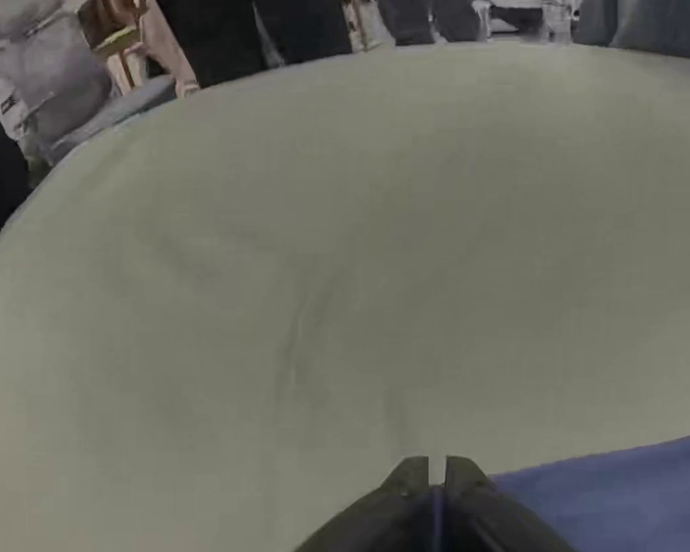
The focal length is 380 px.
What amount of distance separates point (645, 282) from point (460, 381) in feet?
0.400

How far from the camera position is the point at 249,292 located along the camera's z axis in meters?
0.236

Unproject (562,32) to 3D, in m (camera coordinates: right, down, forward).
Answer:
(1.660, -2.096, 2.398)

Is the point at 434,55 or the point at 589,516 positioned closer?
the point at 589,516

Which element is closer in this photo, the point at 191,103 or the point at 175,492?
the point at 175,492

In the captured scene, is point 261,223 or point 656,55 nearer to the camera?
point 261,223

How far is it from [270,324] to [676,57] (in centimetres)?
88.1

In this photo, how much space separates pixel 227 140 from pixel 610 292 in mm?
438

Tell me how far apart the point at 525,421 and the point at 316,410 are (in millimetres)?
93

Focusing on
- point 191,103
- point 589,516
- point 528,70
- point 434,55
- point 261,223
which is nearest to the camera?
point 589,516

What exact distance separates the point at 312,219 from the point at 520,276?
14.9cm

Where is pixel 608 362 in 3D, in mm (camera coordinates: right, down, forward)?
(119, 40, 141)

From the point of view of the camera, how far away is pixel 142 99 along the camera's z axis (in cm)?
128.4

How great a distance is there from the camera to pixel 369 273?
22.0cm

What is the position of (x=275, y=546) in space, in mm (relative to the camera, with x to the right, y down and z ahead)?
(-34, 106, 128)

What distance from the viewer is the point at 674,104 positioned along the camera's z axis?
0.317 m

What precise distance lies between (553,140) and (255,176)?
0.272m

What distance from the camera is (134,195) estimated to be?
41.7cm

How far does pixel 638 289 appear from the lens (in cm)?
16.2

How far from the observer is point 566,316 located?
165 millimetres

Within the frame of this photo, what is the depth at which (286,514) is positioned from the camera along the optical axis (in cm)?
13.6

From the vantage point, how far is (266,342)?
0.668ft

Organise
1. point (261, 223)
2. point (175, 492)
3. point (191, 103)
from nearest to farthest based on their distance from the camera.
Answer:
point (175, 492)
point (261, 223)
point (191, 103)
